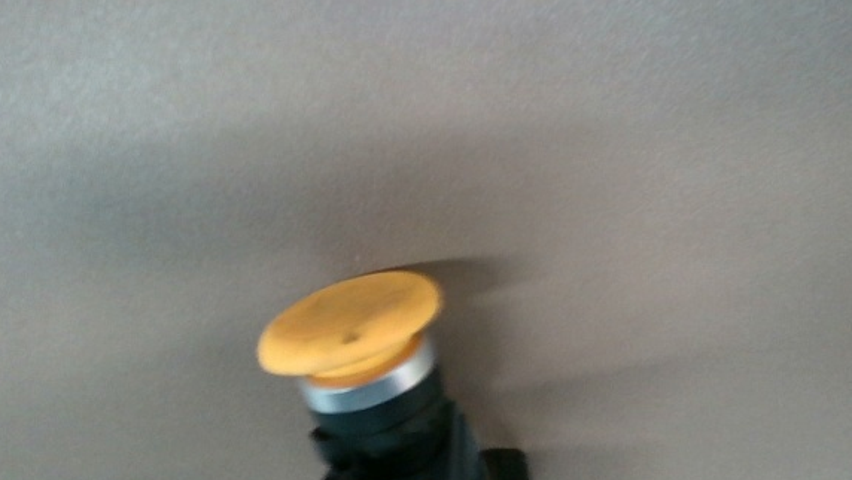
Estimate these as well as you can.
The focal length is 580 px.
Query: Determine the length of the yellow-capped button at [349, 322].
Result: Probably 1.5 inches.
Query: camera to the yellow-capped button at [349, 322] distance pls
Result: It's roughly 4.5 inches from the lens.
